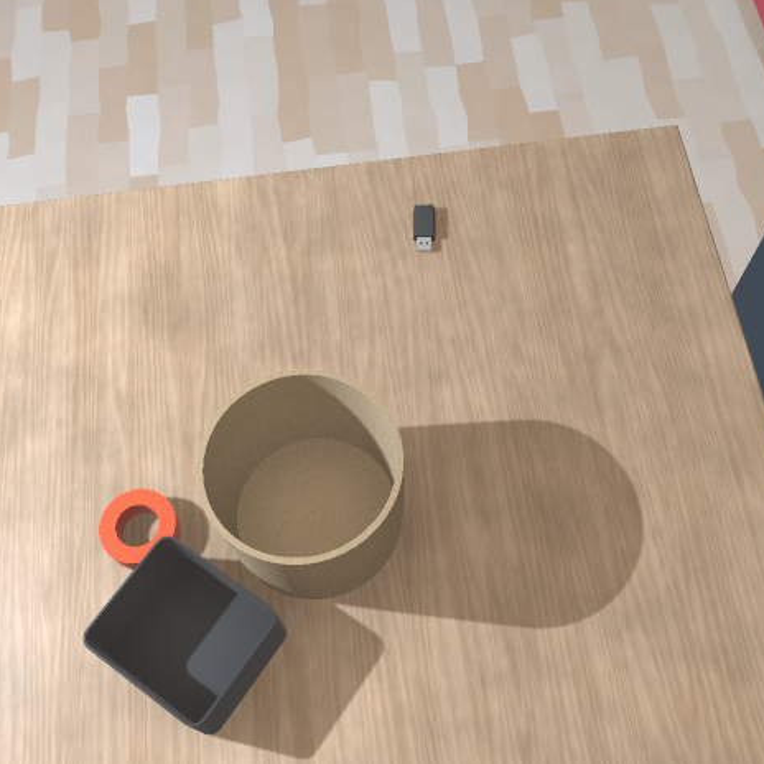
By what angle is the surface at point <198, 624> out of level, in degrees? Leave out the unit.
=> 0
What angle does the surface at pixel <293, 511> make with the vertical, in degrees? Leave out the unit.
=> 90
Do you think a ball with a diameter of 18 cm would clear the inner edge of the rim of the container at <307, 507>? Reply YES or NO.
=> NO
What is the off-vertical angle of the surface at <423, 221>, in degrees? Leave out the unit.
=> 90
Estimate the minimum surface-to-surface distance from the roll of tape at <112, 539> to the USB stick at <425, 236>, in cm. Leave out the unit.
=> 29
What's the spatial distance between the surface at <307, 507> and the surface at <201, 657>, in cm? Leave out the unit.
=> 13
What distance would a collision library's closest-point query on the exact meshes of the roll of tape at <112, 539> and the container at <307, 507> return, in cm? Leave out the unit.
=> 4
